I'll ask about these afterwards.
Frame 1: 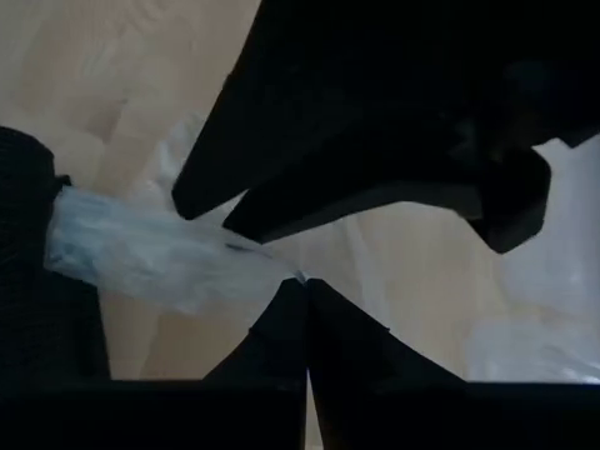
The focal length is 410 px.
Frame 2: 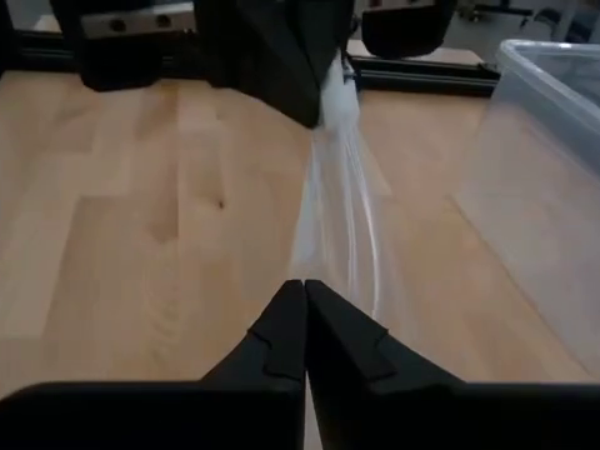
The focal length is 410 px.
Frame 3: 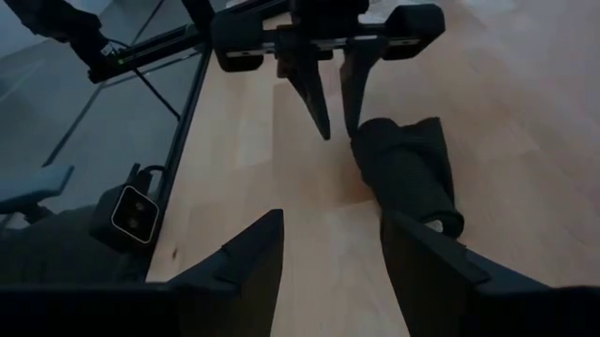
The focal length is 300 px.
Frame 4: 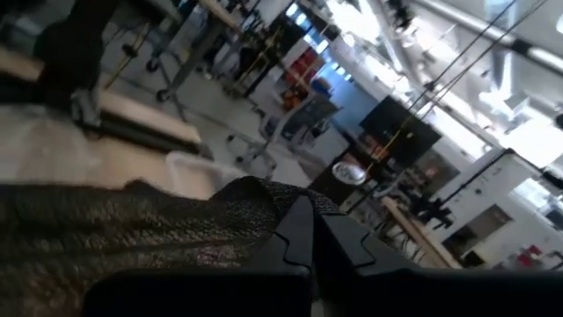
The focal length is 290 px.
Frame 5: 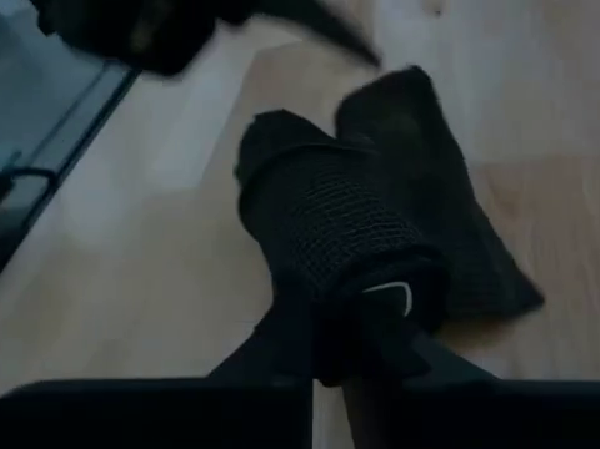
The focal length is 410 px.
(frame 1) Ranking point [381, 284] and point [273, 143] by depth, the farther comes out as point [381, 284].
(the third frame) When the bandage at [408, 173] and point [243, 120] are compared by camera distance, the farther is point [243, 120].
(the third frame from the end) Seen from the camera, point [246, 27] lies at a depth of 0.222 m.
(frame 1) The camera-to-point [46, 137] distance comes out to 0.158 m.
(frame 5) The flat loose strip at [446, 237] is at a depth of 0.123 m.
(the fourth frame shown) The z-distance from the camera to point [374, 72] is 5.078 m.
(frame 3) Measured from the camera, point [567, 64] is 0.268 m away.
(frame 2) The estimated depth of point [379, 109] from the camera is 0.549 m.
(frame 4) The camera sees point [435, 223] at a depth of 2.751 m.
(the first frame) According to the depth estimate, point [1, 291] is 0.109 m from the camera.
